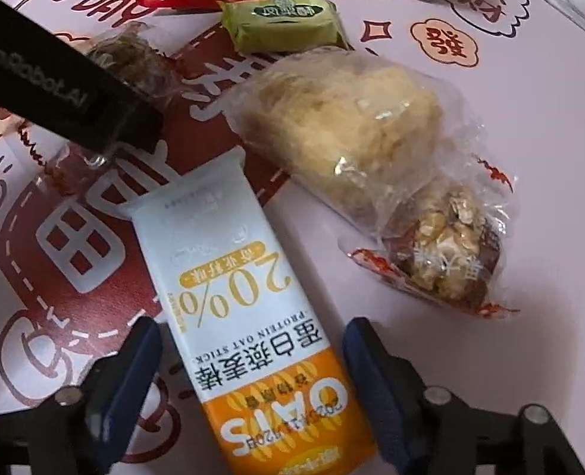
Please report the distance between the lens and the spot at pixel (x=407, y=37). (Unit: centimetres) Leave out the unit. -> 20.0
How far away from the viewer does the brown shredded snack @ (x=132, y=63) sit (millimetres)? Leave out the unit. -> 136
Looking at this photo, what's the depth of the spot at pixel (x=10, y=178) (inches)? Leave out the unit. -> 5.4
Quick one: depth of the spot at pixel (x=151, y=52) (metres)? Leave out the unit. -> 0.143
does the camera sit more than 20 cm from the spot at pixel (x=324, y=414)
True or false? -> False
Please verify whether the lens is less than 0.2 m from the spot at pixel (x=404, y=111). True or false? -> True
